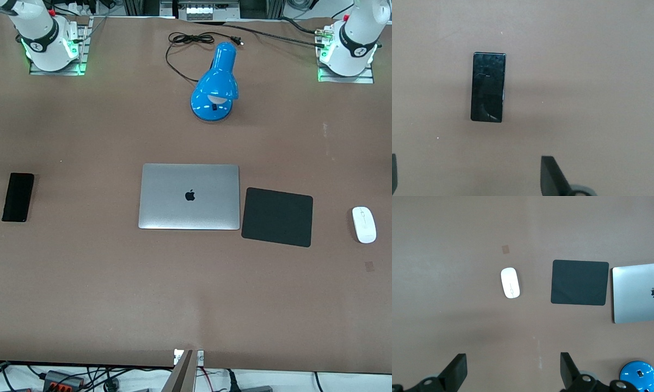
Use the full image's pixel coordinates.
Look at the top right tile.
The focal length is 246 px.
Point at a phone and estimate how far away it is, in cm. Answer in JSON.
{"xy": [489, 86], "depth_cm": 54.6}
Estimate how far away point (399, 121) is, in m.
0.574
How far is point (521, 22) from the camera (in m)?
0.538
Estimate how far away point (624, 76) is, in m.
0.544
